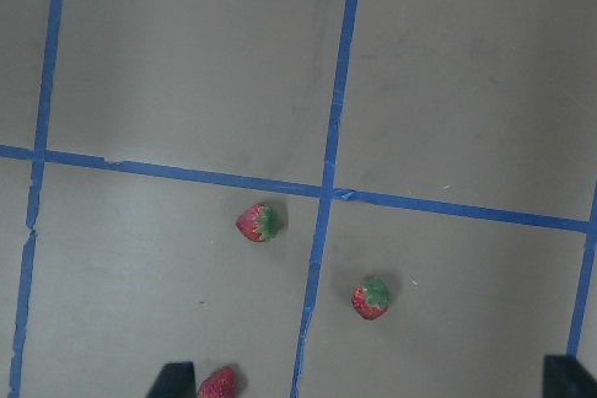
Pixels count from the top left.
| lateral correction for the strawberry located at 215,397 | left |
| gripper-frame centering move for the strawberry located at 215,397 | 10.5 centimetres left / 16.8 centimetres down |
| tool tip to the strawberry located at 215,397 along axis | 29.9 centimetres |
